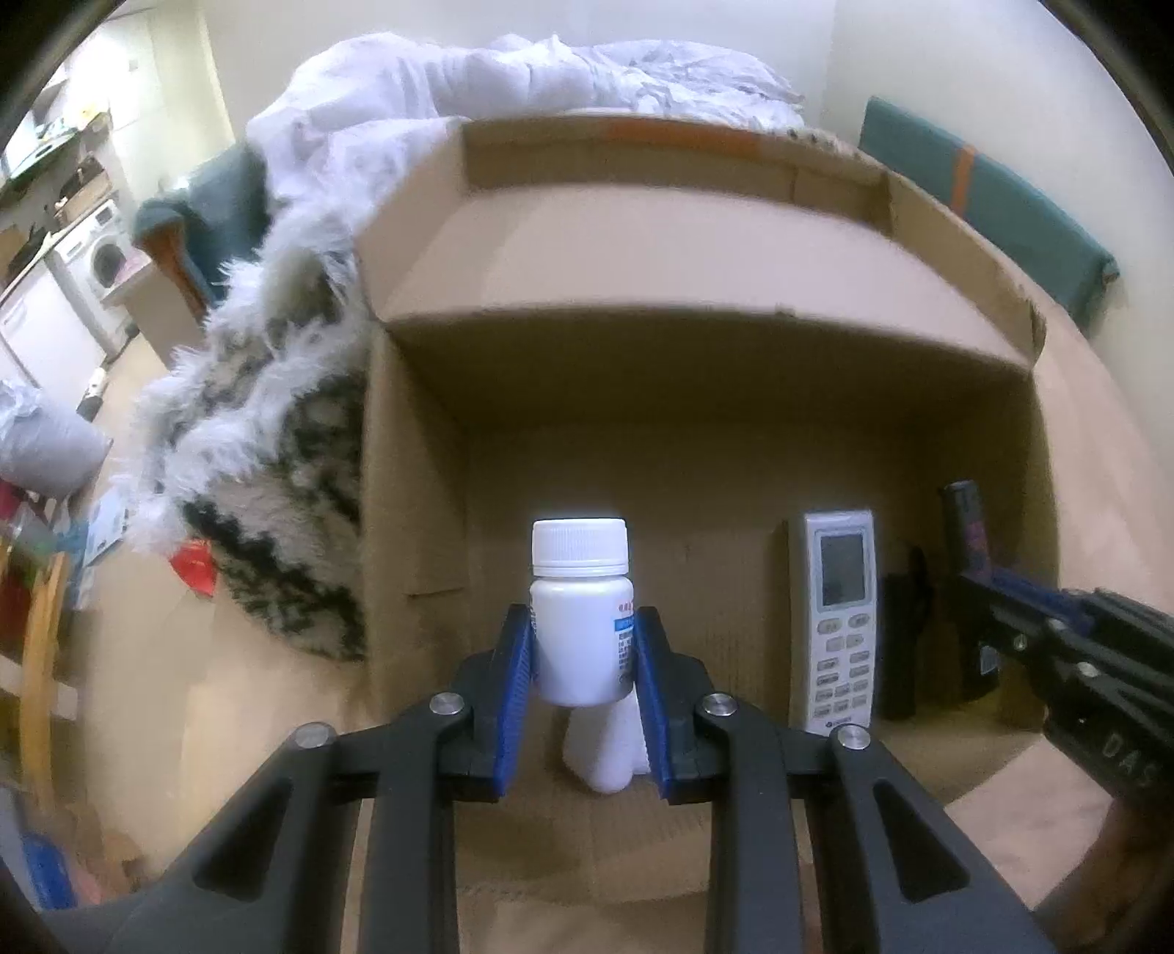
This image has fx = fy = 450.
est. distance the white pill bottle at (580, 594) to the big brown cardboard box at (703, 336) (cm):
9
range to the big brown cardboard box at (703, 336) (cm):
13
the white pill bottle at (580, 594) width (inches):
1
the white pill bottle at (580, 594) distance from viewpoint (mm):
106
